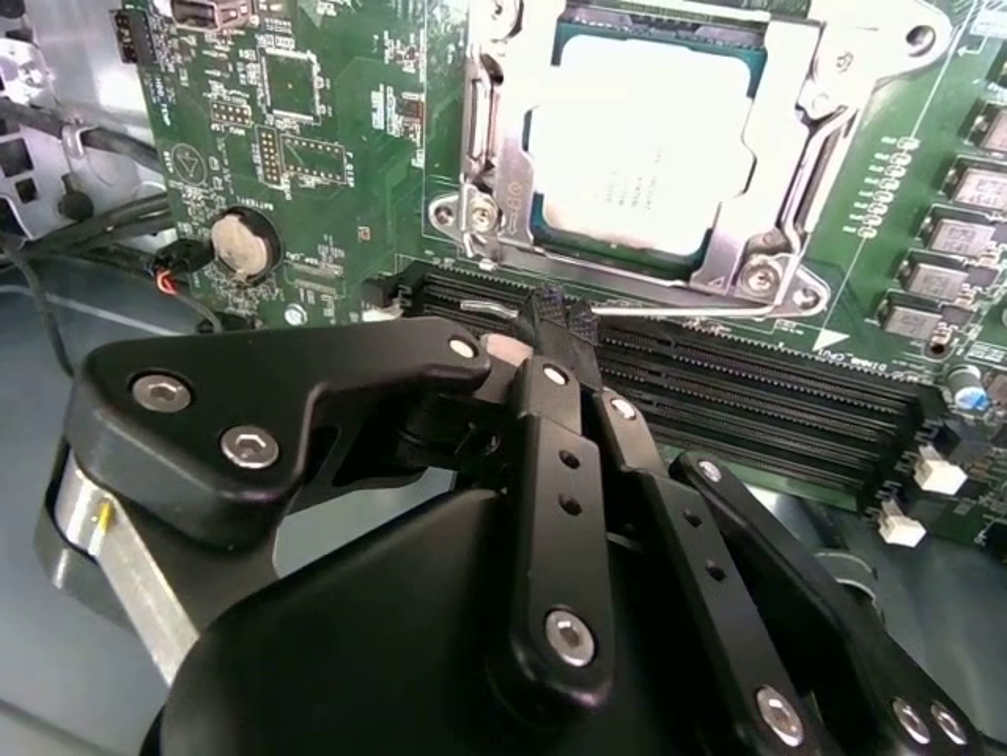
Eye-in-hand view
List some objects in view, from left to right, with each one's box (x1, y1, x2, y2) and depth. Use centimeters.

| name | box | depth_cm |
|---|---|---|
| black cable | [0, 99, 162, 172] | 20.9 |
| black cable | [5, 243, 74, 378] | 20.7 |
| black cable | [31, 243, 153, 279] | 24.5 |
| black cable | [33, 214, 173, 255] | 21.9 |
| green motherboard | [123, 0, 1007, 540] | 16.5 |
| metal CPU socket bracket | [428, 0, 954, 317] | 12.0 |
| black cable | [802, 501, 850, 551] | 17.8 |

